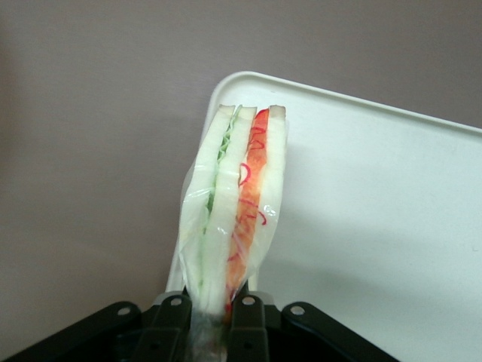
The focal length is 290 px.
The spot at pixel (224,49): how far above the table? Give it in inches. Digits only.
0.0
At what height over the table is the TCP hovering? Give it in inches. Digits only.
5.1
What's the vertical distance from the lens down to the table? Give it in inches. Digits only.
11.3
